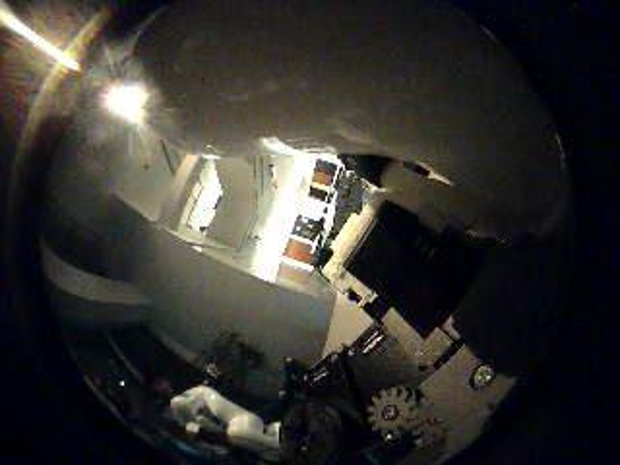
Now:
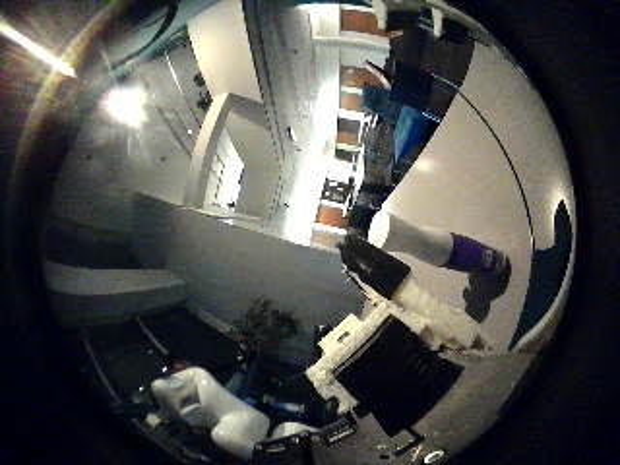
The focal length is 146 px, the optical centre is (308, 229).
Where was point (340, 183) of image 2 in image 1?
[311, 219]
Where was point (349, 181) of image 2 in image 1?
[320, 221]
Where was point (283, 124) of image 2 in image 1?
[266, 161]
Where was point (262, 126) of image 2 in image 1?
[246, 159]
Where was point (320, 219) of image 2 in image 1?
[289, 253]
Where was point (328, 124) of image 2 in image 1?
[307, 167]
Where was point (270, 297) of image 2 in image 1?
[237, 329]
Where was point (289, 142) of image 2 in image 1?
[269, 177]
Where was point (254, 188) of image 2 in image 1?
[229, 216]
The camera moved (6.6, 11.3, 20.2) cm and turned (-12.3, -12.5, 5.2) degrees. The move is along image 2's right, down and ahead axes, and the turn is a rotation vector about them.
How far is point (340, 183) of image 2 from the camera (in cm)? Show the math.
Same point in image 1: (311, 219)
Lens distortion: small
Without the rotation = (311, 219) rotated by (12.3, 12.5, -5.2) degrees = (342, 184)
Parallax in x = 342 − 340 = 2 px, too small to triangulate
Depth by eye ≈ 535.7 cm
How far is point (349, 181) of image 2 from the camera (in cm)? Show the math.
Same point in image 1: (320, 221)
Lens distortion: small
Without the rotation = (320, 221) rotated by (12.3, 12.5, -5.2) degrees = (352, 185)
Parallax in y = 185 − 181 = 4 px, too small to triangulate
Depth by eye ≈ 520.0 cm
